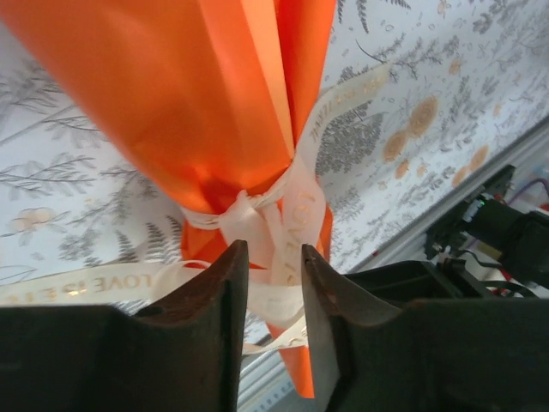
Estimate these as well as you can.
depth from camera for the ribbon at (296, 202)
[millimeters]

178 mm

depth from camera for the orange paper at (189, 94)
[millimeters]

126 mm

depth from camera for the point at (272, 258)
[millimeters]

179 mm

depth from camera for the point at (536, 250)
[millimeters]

414 mm

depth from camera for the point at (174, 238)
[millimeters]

226 mm

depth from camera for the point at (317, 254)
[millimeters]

124 mm

